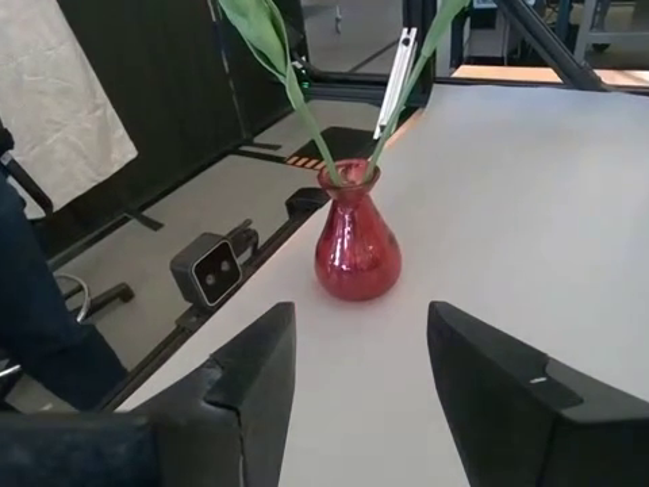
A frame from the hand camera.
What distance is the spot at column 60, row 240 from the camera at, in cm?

191.8 cm

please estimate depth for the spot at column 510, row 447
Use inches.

2.7 in

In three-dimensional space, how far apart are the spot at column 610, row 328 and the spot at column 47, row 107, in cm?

200.2 cm

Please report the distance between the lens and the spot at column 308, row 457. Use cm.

25.5 cm

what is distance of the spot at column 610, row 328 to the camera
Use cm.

29.5 cm

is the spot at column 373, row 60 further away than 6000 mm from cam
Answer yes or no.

No

